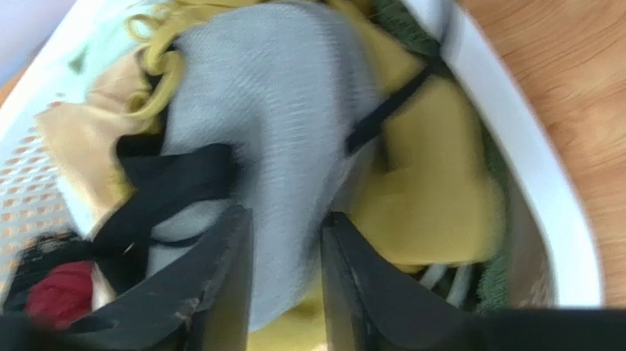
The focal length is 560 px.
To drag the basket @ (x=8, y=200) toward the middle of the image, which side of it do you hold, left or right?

Right

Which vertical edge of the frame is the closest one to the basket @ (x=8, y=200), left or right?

Left

